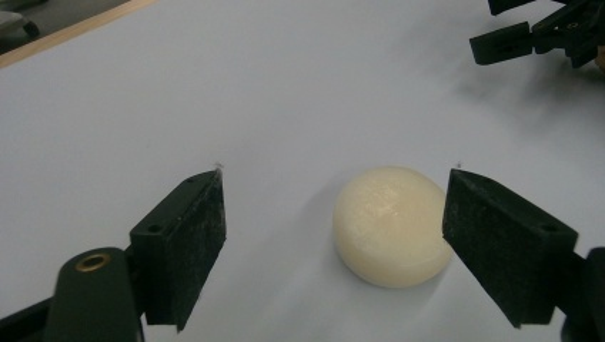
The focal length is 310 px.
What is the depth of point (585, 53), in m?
0.245
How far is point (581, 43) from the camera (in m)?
0.218
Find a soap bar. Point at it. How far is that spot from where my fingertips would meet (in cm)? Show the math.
Where the fingertips would meet: pixel (329, 191), depth ≈ 11.4 cm
Soap bar: pixel (391, 227), depth ≈ 15.9 cm
Ahead = object depth − fingertip depth = 15.9 − 11.4 = 4.5 cm
Right of the fingertips ≈ 3.6 cm
Down from the fingertips ≈ 2.1 cm
Straight-line distance = √(ahead² + right² + down²) = √(4.5² + 3.6² + 2.1²) = 6.1 cm
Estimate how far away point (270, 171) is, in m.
0.222
